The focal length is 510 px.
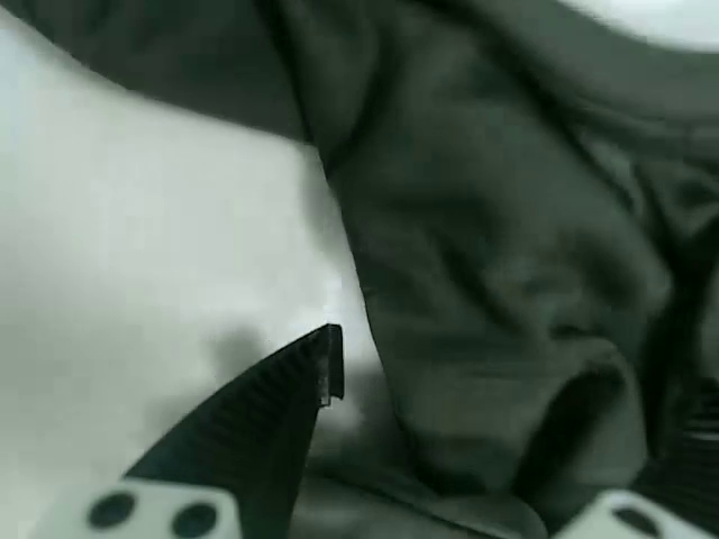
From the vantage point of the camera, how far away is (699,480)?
81mm

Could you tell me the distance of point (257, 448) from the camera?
90 millimetres

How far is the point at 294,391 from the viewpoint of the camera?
0.346ft

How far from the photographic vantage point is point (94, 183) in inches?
5.31

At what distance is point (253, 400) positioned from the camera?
0.334ft

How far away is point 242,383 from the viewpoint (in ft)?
0.35

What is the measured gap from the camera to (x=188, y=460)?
8.5 cm

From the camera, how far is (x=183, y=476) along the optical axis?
82 millimetres

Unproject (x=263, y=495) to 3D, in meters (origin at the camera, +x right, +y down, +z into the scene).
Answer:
(-0.017, 0.036, 0.081)

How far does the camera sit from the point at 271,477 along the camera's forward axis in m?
0.09
